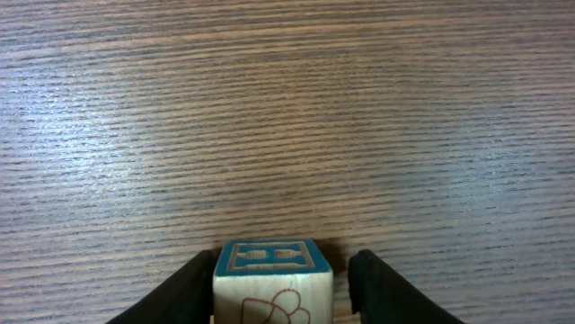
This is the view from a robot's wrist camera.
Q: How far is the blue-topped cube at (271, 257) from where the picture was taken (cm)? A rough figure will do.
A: 8
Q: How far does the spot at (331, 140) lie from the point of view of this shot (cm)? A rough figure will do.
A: 10
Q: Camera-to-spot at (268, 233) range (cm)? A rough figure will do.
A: 10
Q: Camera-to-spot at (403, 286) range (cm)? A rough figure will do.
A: 7
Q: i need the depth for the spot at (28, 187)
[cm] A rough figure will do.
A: 9
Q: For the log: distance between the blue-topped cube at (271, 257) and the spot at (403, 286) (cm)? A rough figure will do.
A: 4
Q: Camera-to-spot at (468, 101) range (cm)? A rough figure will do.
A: 11
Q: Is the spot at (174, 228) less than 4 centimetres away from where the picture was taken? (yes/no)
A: no
